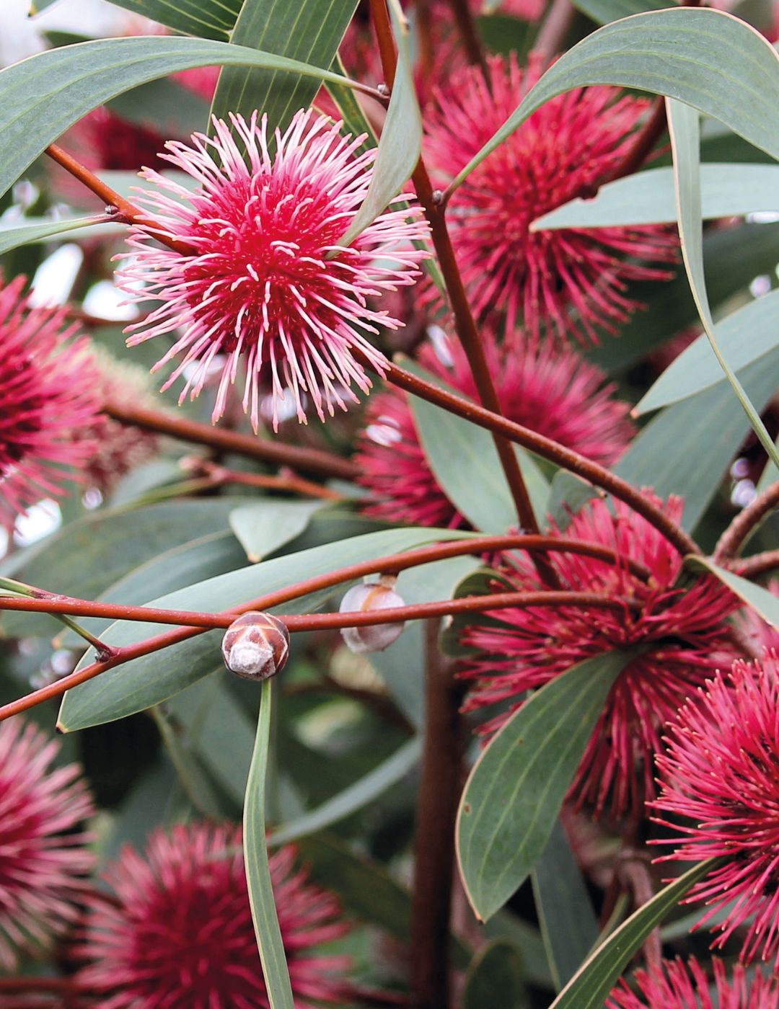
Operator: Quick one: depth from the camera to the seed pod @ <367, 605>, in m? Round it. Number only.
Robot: 0.26
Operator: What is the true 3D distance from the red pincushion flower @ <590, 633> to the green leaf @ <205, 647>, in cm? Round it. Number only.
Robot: 7
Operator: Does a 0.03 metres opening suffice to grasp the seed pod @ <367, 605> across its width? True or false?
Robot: True.
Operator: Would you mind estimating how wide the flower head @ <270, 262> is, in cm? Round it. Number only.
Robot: 5
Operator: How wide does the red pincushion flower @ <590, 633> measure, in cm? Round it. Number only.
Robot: 5
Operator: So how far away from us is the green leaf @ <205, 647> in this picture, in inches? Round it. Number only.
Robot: 10
